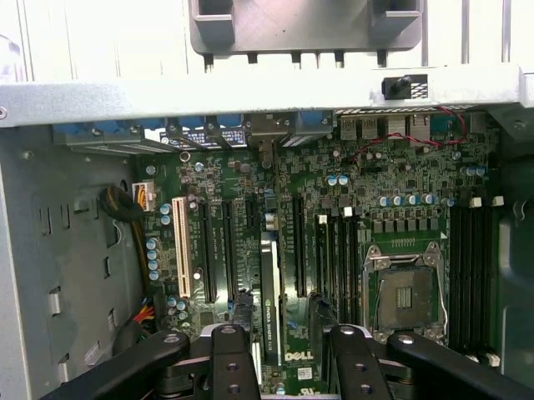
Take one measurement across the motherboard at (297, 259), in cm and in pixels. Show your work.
True size ≈ 31.6 cm
Edge pixels: (153, 287), (494, 223)
Size in pixels = √((494 - 153)² + (287 - 223)²) = 347 px
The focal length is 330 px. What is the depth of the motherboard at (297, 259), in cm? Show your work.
Depth = focal length · true size / size in pixels = 330 · 31.6 / 347 = 30.1 cm
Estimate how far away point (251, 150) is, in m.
0.286
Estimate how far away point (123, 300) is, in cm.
25.3
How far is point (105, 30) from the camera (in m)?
0.293
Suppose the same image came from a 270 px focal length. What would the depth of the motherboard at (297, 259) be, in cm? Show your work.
Depth = focal length · true size / size in pixels = 270 · 31.6 / 347 = 24.6 cm
